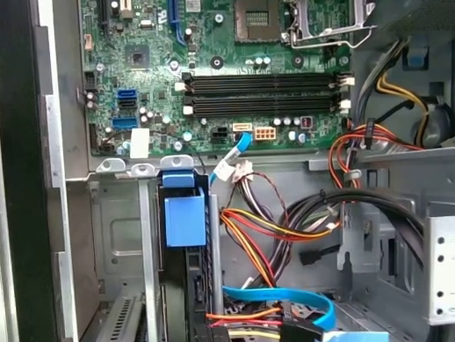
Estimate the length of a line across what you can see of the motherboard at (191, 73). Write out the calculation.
Physical span ~ 23.6 cm
Opposite edges: (83, 73), (348, 73)
Apparent span = 348 - 83 = 265 px
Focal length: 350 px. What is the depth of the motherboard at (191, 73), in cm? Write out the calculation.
Depth = focal length * physical span / apparent span = 350 * 23.6 / 265 = 31.2 cm
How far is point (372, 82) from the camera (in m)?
0.310
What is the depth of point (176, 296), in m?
0.191
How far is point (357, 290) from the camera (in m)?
0.333
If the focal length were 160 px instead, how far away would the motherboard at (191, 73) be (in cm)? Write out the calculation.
Depth = focal length * physical span / apparent span = 160 * 23.6 / 265 = 14.2 cm
